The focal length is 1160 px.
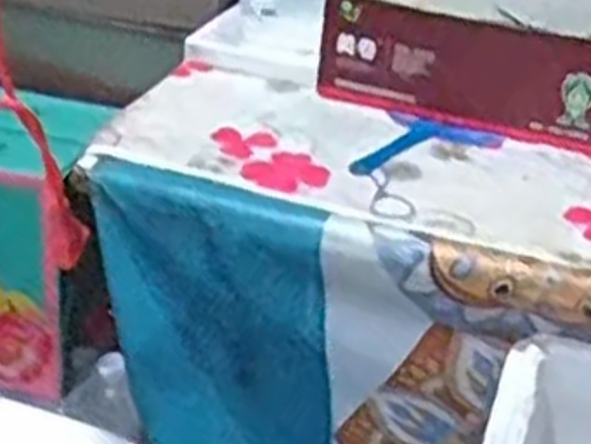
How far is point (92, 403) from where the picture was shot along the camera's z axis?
110.6 centimetres

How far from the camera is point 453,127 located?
93.5cm

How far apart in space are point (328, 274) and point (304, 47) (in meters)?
0.243

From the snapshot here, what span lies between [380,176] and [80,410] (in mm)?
426

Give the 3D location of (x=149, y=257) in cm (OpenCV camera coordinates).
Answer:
(-10.8, 2.6, 86.5)

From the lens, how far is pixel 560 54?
2.878 feet

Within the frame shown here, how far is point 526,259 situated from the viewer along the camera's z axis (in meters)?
0.770

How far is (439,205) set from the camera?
827 mm

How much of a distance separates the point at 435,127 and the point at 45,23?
0.385 meters

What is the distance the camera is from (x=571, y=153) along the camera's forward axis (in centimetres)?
90.8

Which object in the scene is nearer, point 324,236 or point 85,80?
point 324,236

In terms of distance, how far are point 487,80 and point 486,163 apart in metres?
0.072

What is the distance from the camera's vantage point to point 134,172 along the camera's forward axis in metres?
0.839

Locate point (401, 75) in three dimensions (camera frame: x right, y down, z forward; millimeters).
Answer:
(85, -117, 936)

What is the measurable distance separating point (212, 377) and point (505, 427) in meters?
0.272

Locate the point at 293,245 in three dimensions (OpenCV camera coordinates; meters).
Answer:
(-0.001, 0.016, 0.810)

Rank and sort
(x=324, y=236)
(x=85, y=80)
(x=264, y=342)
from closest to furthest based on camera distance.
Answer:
(x=324, y=236), (x=264, y=342), (x=85, y=80)

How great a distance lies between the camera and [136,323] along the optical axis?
2.978ft

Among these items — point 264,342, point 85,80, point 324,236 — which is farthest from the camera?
point 85,80

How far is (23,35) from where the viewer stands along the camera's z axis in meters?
1.072

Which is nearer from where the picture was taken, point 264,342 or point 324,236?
point 324,236

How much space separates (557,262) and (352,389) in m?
0.209

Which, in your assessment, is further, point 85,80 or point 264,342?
point 85,80
